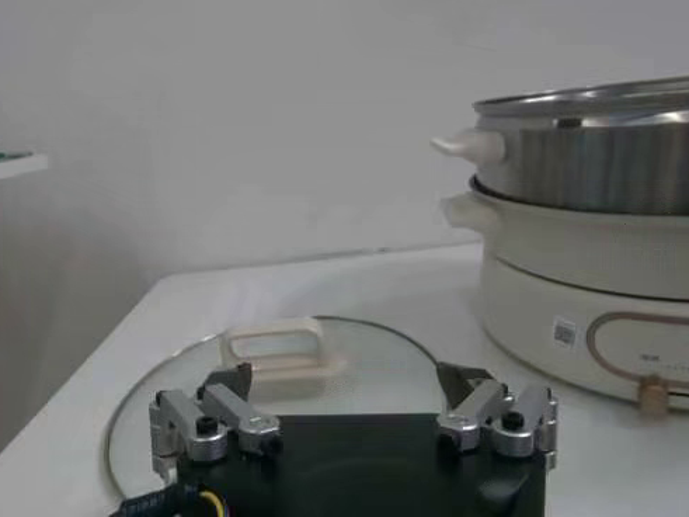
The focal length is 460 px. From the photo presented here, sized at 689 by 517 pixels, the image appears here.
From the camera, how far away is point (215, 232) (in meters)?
0.721

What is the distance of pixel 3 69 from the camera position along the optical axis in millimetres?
635

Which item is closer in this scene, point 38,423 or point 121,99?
point 38,423

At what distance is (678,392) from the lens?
318 millimetres

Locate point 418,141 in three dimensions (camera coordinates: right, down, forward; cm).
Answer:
(10.9, -17.2, 68.8)

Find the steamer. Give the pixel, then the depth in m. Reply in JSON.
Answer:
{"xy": [654, 156], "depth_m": 0.279}

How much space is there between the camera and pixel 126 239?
719 millimetres

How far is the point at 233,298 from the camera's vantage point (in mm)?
615

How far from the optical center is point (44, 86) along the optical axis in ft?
2.113

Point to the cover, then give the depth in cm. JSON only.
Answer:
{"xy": [388, 370], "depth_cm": 41.9}

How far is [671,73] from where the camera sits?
0.674 meters

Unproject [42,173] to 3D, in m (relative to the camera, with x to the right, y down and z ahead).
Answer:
(-0.463, -0.130, 0.681)

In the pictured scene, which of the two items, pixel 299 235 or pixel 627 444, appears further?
pixel 299 235

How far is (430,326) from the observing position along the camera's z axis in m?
0.497

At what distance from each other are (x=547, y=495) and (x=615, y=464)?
54 millimetres

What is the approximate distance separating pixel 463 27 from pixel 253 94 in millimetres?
306

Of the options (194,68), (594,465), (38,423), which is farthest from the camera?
(194,68)

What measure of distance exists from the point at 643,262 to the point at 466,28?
464 millimetres

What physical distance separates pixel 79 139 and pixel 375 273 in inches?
19.01
